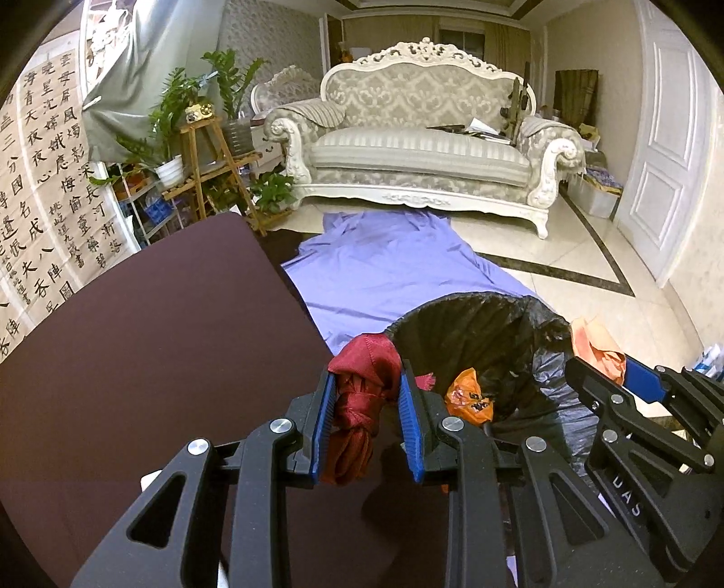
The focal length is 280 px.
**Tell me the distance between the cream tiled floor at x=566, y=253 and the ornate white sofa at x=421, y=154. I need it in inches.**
39.7 inches

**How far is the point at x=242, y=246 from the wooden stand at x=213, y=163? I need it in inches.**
49.7 inches

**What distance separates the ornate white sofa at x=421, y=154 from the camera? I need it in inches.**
50.4 inches

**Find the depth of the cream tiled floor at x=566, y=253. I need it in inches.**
50.9 inches

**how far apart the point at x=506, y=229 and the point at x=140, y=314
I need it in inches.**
67.0 inches

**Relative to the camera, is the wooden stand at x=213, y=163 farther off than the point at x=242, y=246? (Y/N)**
Y

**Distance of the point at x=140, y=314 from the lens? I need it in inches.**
8.4 inches

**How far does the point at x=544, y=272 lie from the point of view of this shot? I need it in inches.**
46.6 inches

